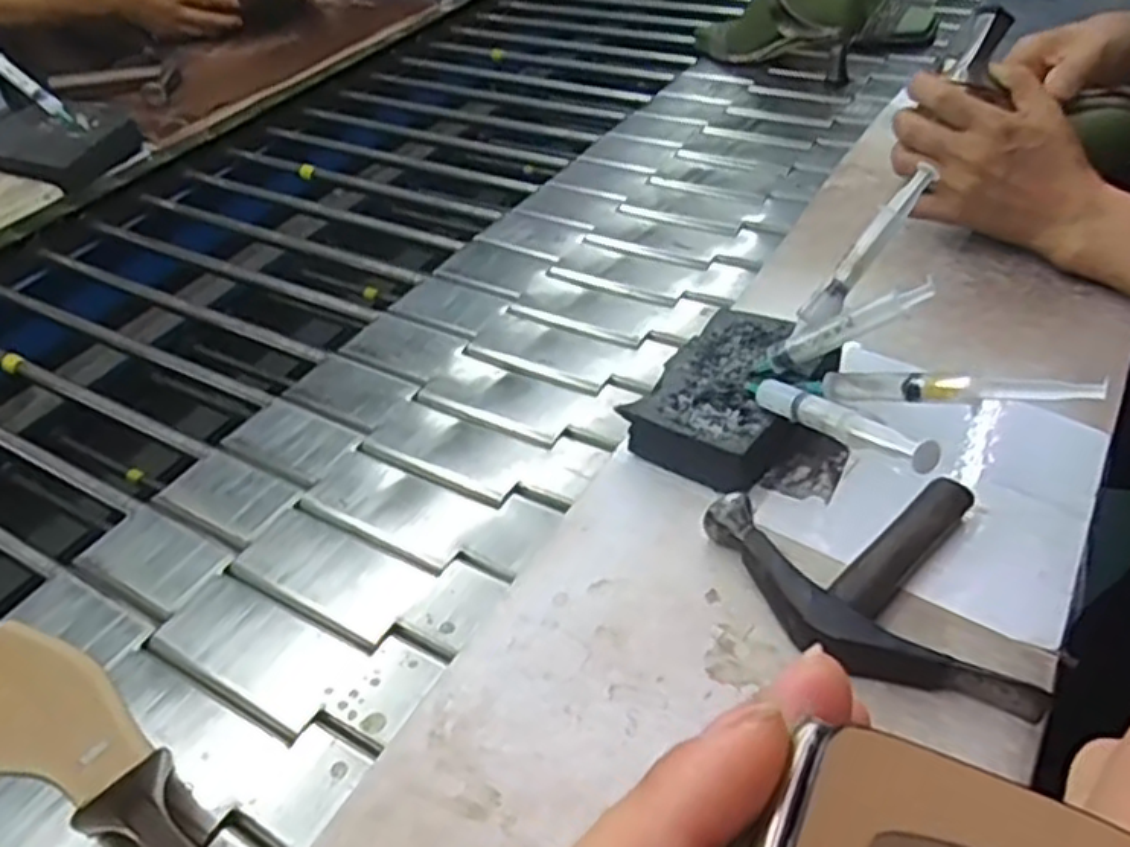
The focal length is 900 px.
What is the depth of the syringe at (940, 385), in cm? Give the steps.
Edge pixels: (808, 387), (1108, 387)
Physical size ≈ 15.9 cm
Size in the image = 1108 - 808 = 300 px
Depth = focal length × physical size / size in the image = 900 × 15.9 / 300 = 47.7 cm
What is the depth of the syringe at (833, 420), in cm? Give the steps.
Edge pixels: (750, 388), (938, 461)
Physical size ≈ 10.3 cm
Size in the image = √((938 - 750)² + (461 - 388)²) = 202 px
Depth = focal length × physical size / size in the image = 900 × 10.3 / 202 = 45.9 cm
